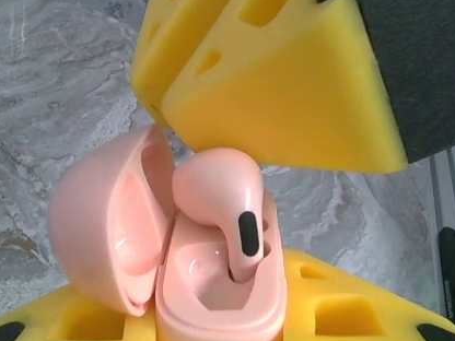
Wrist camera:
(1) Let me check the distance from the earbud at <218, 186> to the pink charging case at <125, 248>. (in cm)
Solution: 2
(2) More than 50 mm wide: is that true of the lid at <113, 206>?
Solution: no
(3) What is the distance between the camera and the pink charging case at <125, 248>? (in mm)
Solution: 63
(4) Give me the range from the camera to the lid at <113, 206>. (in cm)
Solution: 6
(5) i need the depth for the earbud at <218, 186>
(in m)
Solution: 0.07
